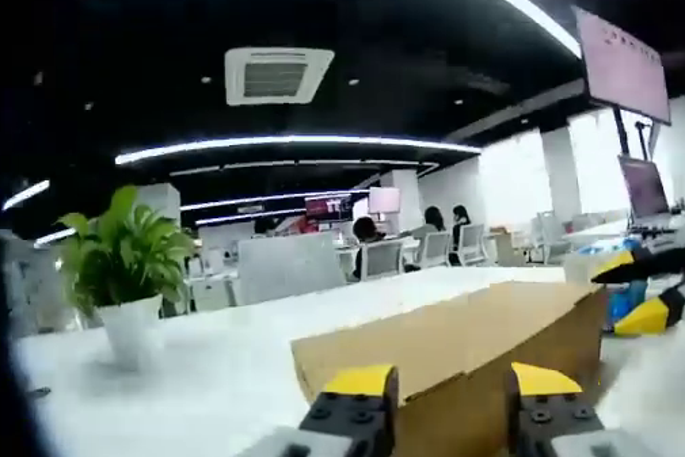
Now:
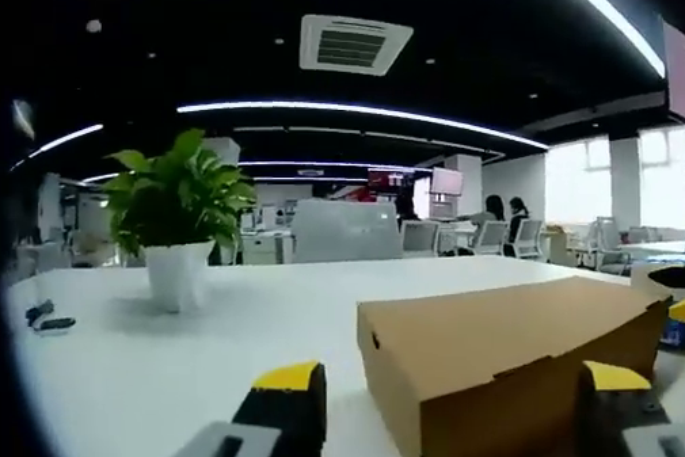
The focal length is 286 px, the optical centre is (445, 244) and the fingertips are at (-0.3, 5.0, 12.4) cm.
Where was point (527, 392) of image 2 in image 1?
[450, 407]
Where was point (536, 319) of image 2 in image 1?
[467, 330]
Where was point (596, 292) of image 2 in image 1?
[527, 293]
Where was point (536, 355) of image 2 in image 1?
[450, 374]
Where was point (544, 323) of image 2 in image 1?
[474, 333]
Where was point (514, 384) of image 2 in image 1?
[432, 402]
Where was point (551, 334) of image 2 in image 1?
[479, 344]
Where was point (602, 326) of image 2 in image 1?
[531, 328]
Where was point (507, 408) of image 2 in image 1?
[440, 424]
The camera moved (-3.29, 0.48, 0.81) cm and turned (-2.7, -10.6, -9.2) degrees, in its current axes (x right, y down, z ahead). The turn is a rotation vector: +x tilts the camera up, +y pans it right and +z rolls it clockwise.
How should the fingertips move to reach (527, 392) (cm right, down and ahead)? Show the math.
Match in image 1: (450, 407)
Lens distortion: too large to triangulate
Estimated depth ≈ 14.0 cm
Right of the camera ≈ 4.6 cm
Down from the camera ≈ 8.3 cm
Offset = (right, down, depth) − fingertips = (4.6, 8.3, 14.0) − (-0.3, 5.0, 12.4) = (4.9, 3.3, 1.6) cm
Is that point where the fingertips would close? no
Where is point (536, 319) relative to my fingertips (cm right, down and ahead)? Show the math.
Match in image 1: (467, 330)
Lens distortion: too large to triangulate
Estimated depth ≈ 21.1 cm
Right of the camera ≈ 7.2 cm
Down from the camera ≈ 5.9 cm
Offset = (right, down, depth) − fingertips = (7.2, 5.9, 21.1) − (-0.3, 5.0, 12.4) = (7.5, 0.9, 8.7) cm
Is that point where the fingertips would close? no
